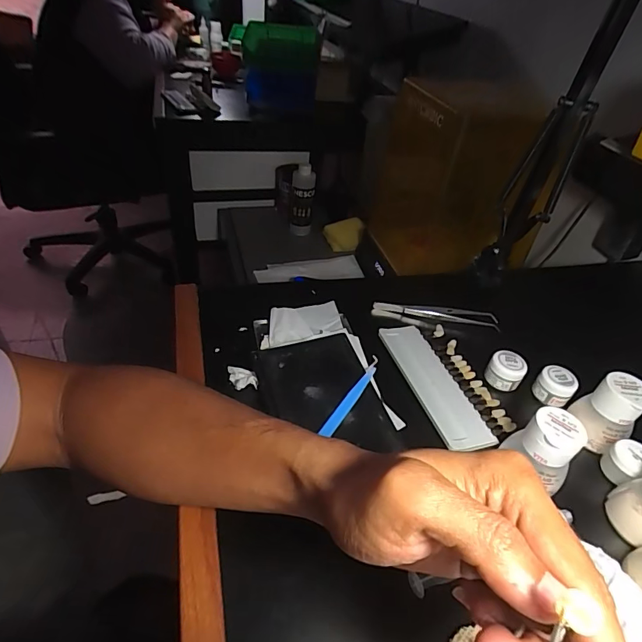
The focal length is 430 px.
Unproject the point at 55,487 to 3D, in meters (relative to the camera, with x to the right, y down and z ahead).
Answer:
(-0.662, 0.416, 1.063)

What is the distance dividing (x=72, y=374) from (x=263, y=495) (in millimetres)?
180

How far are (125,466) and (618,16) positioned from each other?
490mm

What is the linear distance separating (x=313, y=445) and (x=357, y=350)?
205 millimetres

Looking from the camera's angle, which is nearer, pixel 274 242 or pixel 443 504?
pixel 443 504

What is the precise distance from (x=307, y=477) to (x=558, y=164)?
16.23 inches

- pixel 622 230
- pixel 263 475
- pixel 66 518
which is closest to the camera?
pixel 263 475

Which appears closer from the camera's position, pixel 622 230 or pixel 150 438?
pixel 150 438

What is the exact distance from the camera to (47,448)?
0.302 meters

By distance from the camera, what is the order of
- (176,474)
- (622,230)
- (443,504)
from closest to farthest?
(443,504)
(176,474)
(622,230)

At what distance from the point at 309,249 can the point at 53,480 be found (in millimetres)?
859

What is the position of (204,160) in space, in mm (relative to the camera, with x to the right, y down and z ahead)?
(-289, -397, 1054)

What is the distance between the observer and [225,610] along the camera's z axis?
256 millimetres

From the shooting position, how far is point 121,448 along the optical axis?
271mm

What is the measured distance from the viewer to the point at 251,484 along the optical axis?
9.32 inches

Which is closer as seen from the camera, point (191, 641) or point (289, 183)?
point (191, 641)

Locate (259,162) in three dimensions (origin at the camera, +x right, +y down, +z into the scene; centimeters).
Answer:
(-16.0, -41.2, 111.0)

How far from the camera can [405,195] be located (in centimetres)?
118.1

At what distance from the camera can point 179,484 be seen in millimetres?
257

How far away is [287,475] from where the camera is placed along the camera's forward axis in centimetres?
22.3

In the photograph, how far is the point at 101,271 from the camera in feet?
6.078

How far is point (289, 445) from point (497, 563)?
0.114 m

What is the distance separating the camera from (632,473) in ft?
1.108
